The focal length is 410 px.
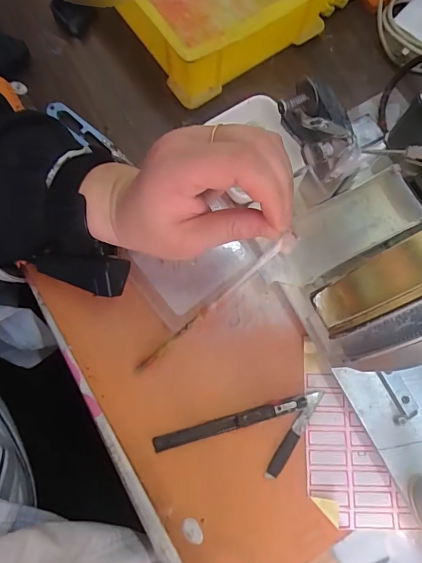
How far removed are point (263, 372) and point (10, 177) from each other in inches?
9.47

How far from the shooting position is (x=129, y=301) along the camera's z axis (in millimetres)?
357

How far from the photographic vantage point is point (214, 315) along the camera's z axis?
361 millimetres

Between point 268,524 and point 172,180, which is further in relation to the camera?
point 268,524

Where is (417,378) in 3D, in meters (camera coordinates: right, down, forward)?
(0.167, 0.078, 0.332)

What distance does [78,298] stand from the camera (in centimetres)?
35.9

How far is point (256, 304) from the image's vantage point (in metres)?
0.36

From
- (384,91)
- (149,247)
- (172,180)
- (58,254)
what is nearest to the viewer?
(172,180)

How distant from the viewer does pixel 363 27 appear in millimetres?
423

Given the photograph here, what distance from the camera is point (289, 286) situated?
0.35m

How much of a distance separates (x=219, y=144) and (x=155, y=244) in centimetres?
7.8

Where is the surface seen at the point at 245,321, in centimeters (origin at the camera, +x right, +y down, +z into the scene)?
(3.0, 3.4, 35.6)

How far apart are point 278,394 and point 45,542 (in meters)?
0.20

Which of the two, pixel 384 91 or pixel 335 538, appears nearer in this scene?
pixel 335 538

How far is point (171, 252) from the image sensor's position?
265mm

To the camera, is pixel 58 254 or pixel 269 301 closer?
pixel 58 254

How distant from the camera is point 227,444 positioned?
0.33 m

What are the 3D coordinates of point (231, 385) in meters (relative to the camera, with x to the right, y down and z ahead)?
(0.017, 0.086, 0.340)

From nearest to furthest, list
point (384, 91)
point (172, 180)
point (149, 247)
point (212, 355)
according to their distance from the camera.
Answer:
point (172, 180), point (149, 247), point (212, 355), point (384, 91)

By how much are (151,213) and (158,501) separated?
22.9 cm

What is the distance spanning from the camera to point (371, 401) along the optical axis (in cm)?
32.7

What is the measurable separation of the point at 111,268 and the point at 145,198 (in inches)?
4.01

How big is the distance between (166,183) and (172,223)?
0.03 m
